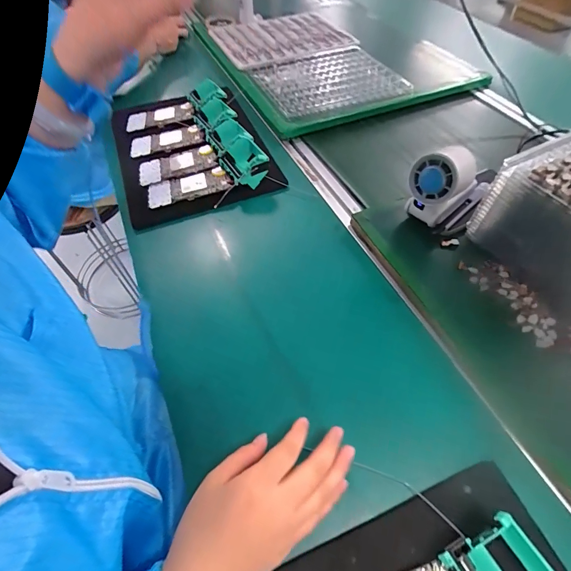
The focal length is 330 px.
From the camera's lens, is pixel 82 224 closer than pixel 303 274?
No

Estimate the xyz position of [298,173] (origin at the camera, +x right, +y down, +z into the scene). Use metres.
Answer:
(0.022, -0.192, 0.566)

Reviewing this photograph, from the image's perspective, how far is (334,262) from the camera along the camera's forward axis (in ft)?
1.55

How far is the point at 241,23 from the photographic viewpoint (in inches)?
37.88

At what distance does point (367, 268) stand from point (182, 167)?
1.161 feet

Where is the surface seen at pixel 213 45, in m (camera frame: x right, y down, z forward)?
(-0.191, -0.638, 0.876)

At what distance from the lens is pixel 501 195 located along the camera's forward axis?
1.278ft

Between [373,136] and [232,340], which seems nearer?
[232,340]

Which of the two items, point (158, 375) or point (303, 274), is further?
point (303, 274)

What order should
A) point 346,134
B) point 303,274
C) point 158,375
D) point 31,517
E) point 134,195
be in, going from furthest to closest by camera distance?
point 346,134, point 134,195, point 303,274, point 158,375, point 31,517

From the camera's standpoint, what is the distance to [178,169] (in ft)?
1.82

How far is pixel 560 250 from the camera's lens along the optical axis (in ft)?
1.19

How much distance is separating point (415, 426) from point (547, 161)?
324 mm

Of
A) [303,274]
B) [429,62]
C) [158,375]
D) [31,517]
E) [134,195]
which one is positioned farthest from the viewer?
[429,62]

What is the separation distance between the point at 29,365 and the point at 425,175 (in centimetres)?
42.4

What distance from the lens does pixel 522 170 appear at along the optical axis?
1.234 ft

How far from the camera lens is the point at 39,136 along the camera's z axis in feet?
0.98

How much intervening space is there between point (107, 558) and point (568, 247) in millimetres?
486

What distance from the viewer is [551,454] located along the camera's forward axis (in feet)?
1.00

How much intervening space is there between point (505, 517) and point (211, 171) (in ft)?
1.79

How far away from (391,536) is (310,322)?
0.23m

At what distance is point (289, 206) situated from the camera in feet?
1.70

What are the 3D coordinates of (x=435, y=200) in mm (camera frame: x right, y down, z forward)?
(186, -105, 408)
